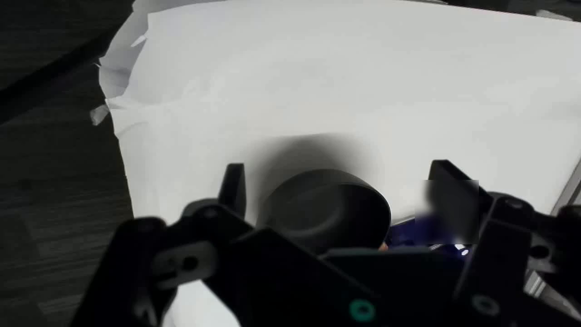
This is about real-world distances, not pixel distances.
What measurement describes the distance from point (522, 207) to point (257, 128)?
0.947 feet

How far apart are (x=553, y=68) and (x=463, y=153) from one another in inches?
6.01

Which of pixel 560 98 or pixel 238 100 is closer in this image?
pixel 238 100

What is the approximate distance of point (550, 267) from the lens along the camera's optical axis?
117 mm

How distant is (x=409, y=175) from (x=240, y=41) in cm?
29.2

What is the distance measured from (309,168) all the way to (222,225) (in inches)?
12.38

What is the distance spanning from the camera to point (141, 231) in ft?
0.325

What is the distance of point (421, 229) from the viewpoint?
521 millimetres

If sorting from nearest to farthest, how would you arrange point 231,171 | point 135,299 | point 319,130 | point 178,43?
point 135,299, point 231,171, point 178,43, point 319,130

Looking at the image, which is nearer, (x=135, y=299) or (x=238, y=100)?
(x=135, y=299)

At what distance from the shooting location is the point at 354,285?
71 mm

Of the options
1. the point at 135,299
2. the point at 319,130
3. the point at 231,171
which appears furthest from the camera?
the point at 319,130

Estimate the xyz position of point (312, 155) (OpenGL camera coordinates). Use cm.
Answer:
(2.5, 1.2, -40.9)

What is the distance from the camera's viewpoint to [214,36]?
0.317 meters

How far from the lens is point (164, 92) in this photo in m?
0.334

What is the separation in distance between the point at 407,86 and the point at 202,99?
0.779 ft

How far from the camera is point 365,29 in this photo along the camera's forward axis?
350 mm

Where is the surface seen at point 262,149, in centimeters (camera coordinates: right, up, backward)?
(-3.5, 1.8, -38.9)

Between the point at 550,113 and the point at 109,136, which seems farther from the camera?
the point at 109,136

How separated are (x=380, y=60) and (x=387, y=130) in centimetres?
9.1

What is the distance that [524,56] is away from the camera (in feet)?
1.366

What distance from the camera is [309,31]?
1.104 feet

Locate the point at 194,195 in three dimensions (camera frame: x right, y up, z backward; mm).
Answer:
(-116, -36, -396)
